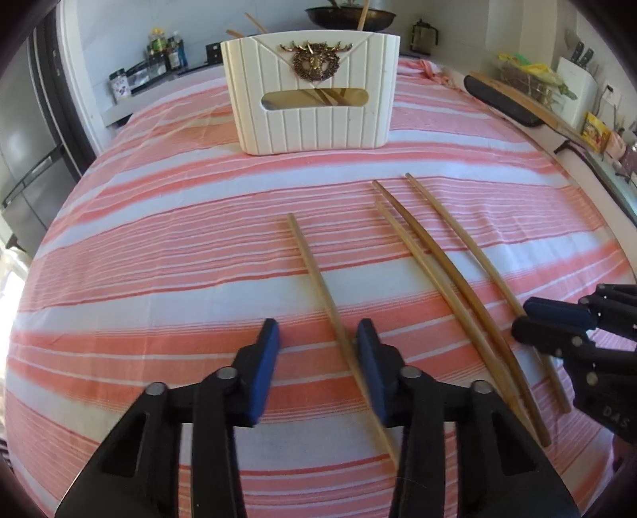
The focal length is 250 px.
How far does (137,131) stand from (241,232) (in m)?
0.43

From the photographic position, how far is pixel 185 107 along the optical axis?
0.37m

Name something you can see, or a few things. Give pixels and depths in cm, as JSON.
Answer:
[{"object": "tabletop", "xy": [159, 259], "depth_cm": 15.3}, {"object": "holder", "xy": [310, 120], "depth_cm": 19.9}]

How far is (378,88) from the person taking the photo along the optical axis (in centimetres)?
17.4

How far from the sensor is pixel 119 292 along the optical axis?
137 millimetres

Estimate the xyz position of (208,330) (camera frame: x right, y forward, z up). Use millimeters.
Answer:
(-60, 124, -37)

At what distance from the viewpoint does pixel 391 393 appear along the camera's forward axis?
6.9 centimetres

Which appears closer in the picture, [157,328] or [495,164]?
[157,328]

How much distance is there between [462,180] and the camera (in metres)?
0.20

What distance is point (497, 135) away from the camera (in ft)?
0.91

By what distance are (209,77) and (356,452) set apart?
709mm

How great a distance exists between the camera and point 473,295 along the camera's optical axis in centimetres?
12.6

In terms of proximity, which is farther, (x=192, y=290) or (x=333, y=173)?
(x=333, y=173)

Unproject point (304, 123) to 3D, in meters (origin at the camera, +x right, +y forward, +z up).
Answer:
(-0.011, 0.201, 0.130)

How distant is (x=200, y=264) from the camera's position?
150 millimetres

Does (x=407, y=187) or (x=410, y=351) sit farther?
(x=407, y=187)

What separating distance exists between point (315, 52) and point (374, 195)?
0.13 m

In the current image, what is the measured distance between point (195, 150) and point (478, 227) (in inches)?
11.91
